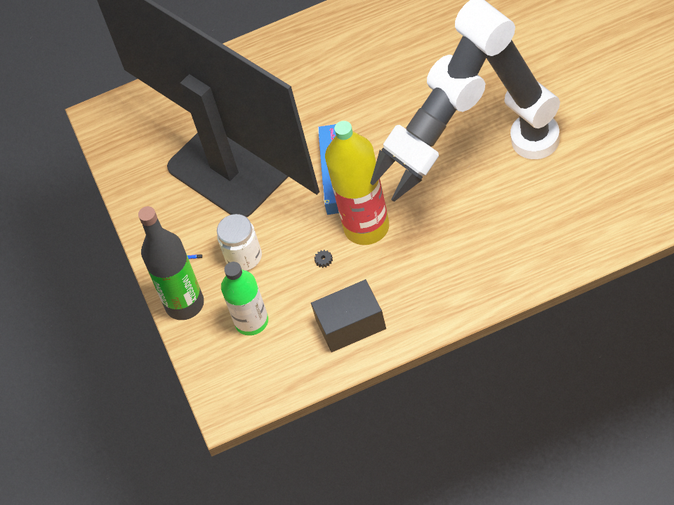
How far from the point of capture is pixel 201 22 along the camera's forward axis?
469.2 centimetres

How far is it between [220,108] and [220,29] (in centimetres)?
142.4

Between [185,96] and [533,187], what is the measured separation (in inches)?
26.64

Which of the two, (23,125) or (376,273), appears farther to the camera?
(23,125)

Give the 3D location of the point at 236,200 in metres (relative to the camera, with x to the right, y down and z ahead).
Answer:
(-0.194, -0.100, 3.425)

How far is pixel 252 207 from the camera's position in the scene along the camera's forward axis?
341.1 centimetres

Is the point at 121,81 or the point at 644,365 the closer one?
the point at 644,365

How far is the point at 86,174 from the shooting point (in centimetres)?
447.3

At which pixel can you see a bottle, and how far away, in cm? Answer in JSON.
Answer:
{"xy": [356, 186], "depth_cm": 317.8}

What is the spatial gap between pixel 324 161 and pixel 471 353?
31.87 inches

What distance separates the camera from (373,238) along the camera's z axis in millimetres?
3324

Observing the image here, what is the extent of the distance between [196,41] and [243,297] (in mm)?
460

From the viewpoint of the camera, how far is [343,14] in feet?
11.993

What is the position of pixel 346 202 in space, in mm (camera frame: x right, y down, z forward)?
(17, -91, 3226)

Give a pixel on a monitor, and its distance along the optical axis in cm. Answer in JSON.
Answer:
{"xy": [220, 104], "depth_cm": 326.6}

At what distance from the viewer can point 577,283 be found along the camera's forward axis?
322.6 cm

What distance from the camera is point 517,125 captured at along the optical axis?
11.137 feet

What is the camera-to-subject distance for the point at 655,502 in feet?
12.368
